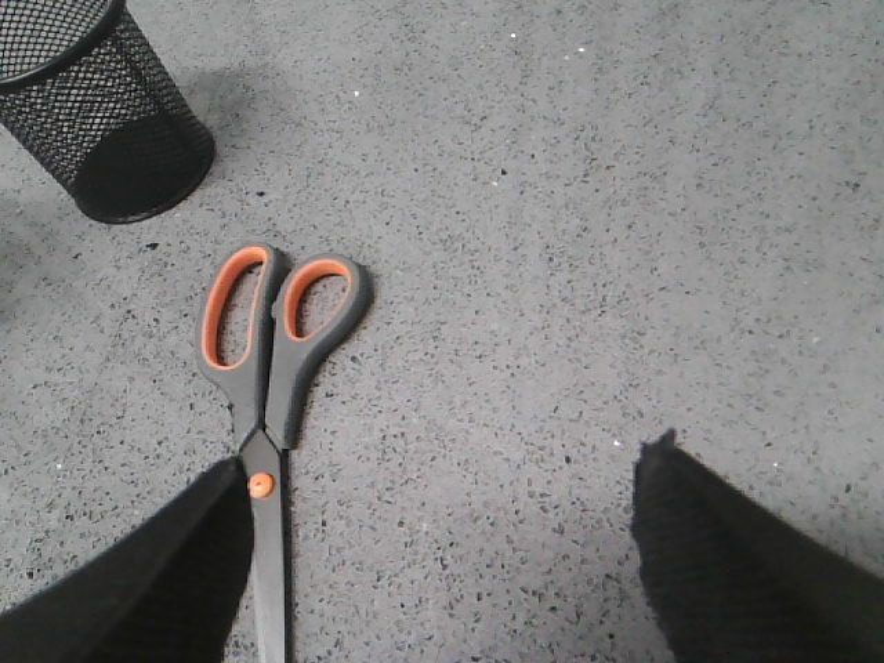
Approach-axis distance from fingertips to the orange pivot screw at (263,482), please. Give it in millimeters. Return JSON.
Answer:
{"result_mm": 129}
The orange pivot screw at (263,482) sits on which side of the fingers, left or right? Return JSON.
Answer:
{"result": "left"}
